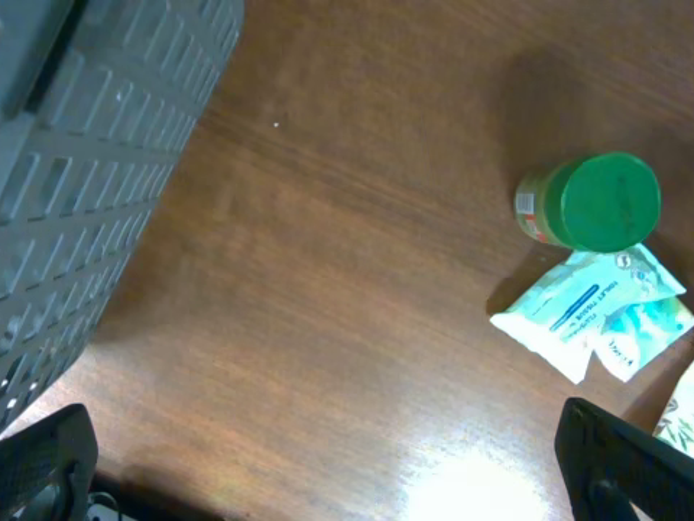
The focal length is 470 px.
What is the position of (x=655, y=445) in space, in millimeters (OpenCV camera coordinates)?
(49, 29, 76)

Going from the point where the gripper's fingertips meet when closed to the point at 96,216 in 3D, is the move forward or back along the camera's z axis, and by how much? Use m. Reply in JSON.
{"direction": "forward", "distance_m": 0.150}

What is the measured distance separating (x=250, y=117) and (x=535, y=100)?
0.23 meters

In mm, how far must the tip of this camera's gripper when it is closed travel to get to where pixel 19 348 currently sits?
217

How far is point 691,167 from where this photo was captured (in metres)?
0.39

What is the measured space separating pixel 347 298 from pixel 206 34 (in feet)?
0.74

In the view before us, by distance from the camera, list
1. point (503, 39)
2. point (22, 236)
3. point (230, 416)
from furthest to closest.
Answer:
1. point (230, 416)
2. point (503, 39)
3. point (22, 236)

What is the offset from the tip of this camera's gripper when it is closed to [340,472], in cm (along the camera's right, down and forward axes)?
(-0.2, 15.5, 32.3)

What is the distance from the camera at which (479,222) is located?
39.4cm

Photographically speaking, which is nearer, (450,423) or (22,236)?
(22,236)

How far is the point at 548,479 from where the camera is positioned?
424 millimetres

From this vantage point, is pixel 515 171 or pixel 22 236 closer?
pixel 22 236

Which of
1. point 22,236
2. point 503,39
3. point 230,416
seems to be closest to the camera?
point 22,236

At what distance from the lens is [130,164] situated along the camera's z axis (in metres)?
0.26

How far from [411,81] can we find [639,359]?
0.945ft

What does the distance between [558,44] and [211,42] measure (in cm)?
27.2

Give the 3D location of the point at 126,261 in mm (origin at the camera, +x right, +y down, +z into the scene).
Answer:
(-178, 1, 372)

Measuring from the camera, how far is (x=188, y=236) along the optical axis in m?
0.39

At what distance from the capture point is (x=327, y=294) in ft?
1.30

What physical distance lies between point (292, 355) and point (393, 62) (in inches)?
10.04

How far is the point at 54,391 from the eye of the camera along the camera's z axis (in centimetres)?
40.0

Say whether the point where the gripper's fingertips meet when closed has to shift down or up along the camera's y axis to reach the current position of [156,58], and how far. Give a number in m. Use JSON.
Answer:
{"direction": "up", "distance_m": 0.128}

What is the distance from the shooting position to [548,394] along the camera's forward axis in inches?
16.30

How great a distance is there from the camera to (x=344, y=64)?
37.5 centimetres

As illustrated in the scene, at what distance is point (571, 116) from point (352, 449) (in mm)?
337

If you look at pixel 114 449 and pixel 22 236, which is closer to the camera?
pixel 22 236

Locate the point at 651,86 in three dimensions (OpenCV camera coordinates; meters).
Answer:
(0.245, -0.141, 0.385)
